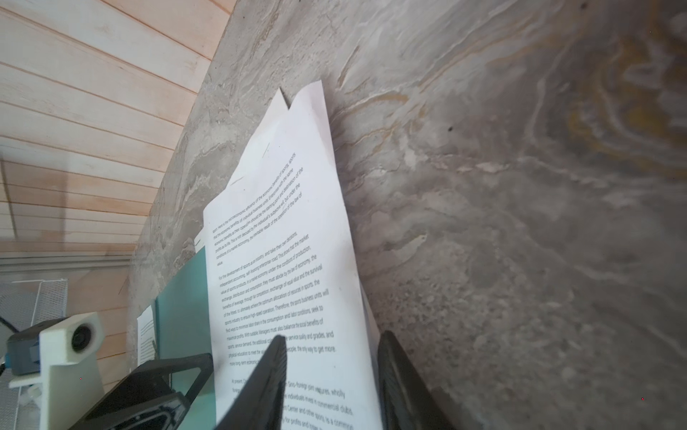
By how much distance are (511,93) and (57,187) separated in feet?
2.480

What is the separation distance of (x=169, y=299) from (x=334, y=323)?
0.356m

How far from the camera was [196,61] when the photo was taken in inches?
14.28

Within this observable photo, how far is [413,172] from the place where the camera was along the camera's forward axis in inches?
4.28

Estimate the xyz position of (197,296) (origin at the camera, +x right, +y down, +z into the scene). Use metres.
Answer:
(-0.152, 0.094, 0.285)

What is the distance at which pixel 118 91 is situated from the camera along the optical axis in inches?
14.64

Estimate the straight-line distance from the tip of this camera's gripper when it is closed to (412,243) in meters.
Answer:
0.055

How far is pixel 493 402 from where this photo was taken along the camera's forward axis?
0.267 ft

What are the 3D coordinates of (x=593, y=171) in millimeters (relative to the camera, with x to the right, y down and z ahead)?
(78, -11, 70)

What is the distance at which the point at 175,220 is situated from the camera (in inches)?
15.68

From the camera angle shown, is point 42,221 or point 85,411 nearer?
point 85,411

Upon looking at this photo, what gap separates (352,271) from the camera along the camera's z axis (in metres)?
0.123

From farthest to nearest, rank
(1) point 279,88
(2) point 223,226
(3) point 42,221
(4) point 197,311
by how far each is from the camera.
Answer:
(3) point 42,221
(4) point 197,311
(2) point 223,226
(1) point 279,88

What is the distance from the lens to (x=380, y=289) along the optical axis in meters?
0.116

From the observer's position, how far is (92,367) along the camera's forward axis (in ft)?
0.703

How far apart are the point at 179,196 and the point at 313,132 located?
0.330 m

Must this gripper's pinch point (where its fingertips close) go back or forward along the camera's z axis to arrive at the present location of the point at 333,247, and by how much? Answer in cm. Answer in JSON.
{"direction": "forward", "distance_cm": 3.9}

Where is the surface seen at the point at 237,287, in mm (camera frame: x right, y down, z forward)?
(-79, 63, 211)

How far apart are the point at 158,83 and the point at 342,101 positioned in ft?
1.244

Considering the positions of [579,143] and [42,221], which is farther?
[42,221]

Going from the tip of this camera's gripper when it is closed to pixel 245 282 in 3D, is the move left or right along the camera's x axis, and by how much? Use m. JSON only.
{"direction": "left", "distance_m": 0.067}

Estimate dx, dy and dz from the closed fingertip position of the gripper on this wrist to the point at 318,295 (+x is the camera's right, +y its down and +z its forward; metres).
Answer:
(-0.004, -0.005, 0.044)

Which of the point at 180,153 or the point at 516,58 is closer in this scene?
the point at 516,58

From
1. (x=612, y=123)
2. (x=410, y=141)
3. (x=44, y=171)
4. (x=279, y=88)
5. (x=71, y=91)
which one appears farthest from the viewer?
(x=44, y=171)

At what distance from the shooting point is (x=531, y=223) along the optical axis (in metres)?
0.078

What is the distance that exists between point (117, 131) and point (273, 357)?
528 mm

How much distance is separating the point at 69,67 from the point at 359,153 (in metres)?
0.450
